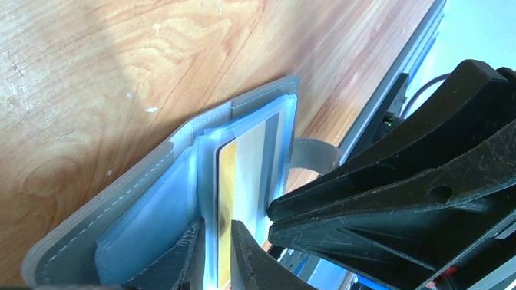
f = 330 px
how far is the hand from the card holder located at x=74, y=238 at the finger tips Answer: ~6.7cm
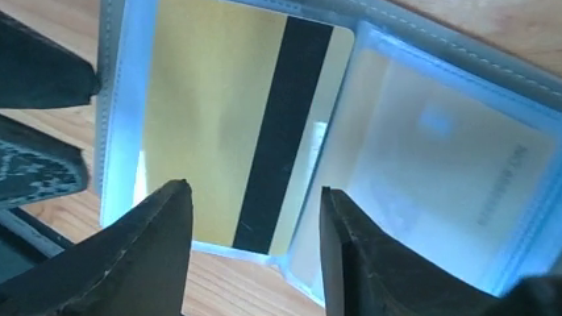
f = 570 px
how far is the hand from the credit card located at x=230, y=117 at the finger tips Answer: ~2.8cm
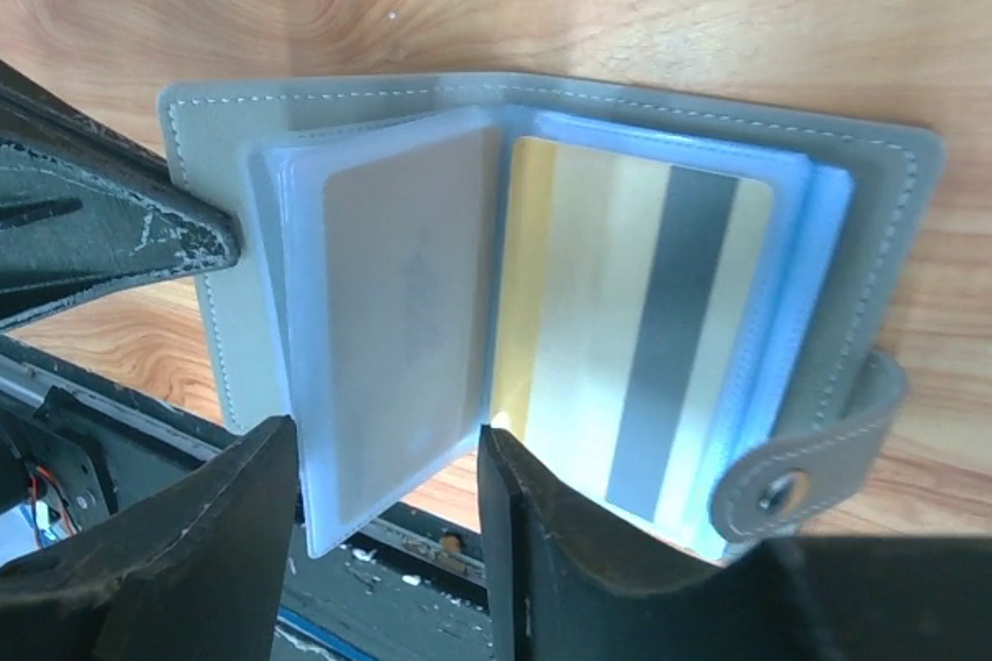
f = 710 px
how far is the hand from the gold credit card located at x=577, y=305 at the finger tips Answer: ~5.2cm
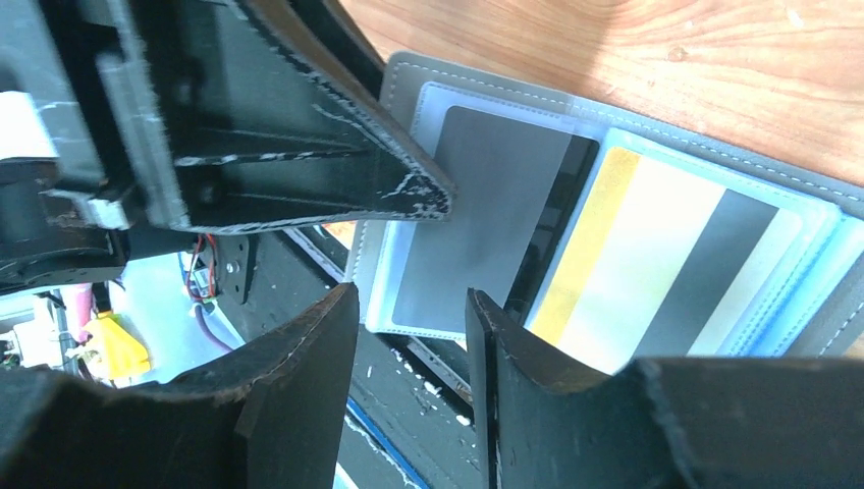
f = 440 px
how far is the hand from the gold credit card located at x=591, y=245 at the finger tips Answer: ~6.3cm
